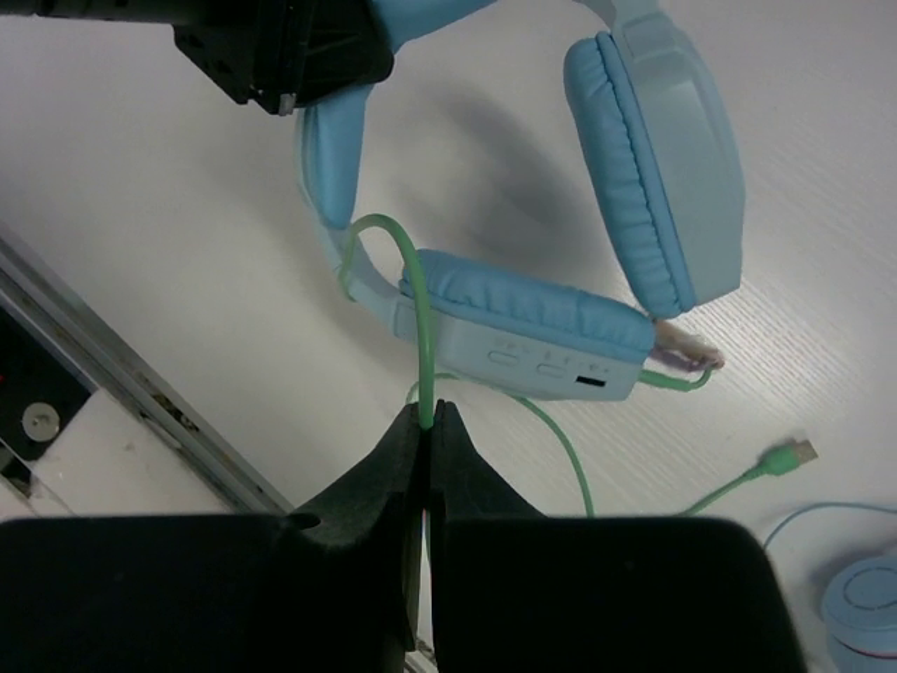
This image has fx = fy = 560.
In camera coordinates, the padded ear cup at (614,140) has a depth of 20.5 centimeters.
For the padded ear cup at (614,140), the width is 2.4 centimeters.
Taking its longest dimension, the padded ear cup at (614,140) measures about 11.4 centimeters.
